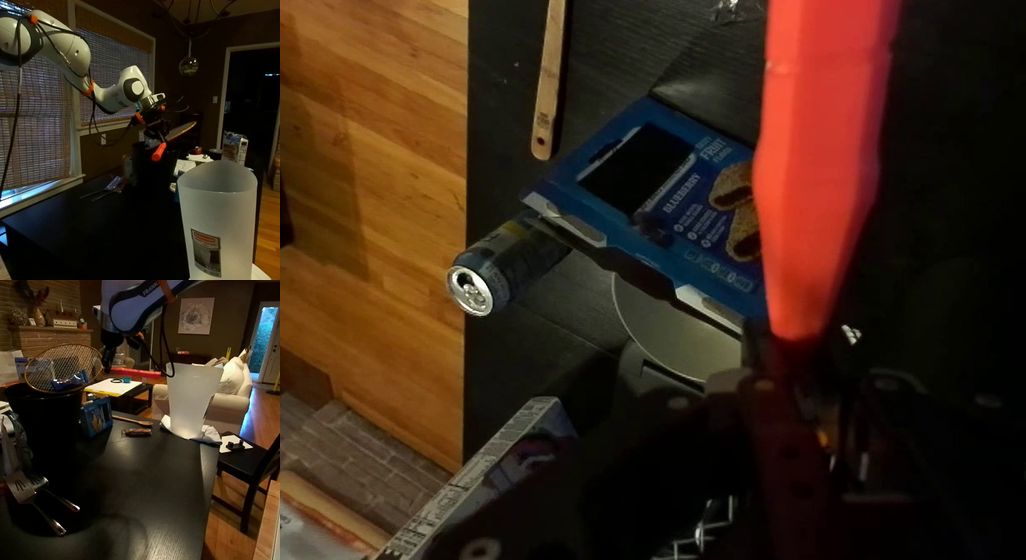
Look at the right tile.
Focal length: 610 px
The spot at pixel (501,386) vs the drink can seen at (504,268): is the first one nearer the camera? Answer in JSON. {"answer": false}
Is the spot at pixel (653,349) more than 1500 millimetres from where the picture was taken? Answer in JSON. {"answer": false}
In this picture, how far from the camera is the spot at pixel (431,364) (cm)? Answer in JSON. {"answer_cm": 272.3}
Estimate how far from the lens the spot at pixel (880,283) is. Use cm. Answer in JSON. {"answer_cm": 52.0}
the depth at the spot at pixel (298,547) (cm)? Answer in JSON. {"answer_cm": 308.7}
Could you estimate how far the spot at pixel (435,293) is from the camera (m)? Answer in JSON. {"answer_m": 2.399}
